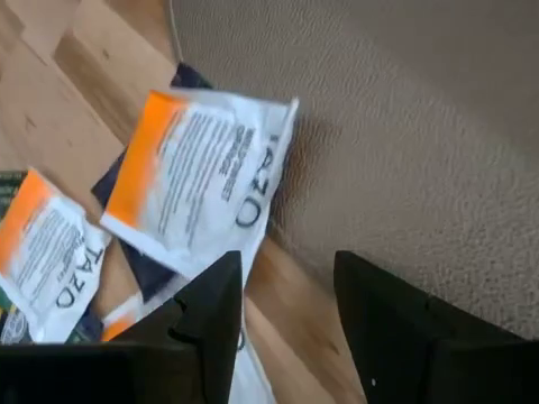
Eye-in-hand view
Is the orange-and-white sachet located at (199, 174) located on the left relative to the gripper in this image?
Yes
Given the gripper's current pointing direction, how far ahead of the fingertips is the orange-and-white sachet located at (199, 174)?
It's 0.030 m.
